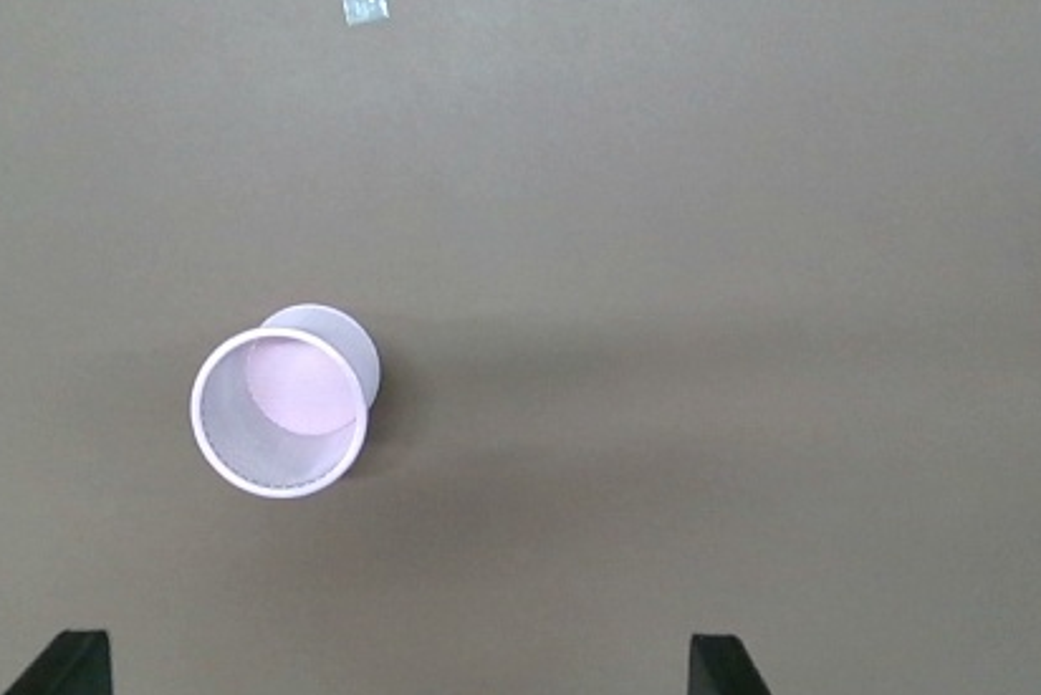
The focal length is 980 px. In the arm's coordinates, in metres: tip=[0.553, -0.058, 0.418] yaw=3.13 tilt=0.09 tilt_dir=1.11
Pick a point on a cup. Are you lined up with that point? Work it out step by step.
Cup: pixel (286, 390)
Where the gripper would land: (475, 272)
Gap right in the image: about -0.115 m
Gap up in the image: about -0.069 m
Image right, in the arm's axes = (cos(yaw), sin(yaw)) = (cos(3.13), sin(3.13)) = (-1.000, 0.012)
Image up, in the arm's axes = (-sin(yaw), cos(yaw)) = (-0.012, -1.000)
Move = gap right * image right + gap up * image up = -0.115 * (-1.000, 0.012) + (-0.069) * (-0.012, -1.000) = (0.116, 0.068) m
Goal = tip + move = (0.553, -0.058) + (0.116, 0.068) = (0.669, 0.010) m
Distance to move = sqrt(0.116^2 + 0.068^2) = 0.134 m
Lined up (within 0.02 m)? 0.134 >= 0.02, so no
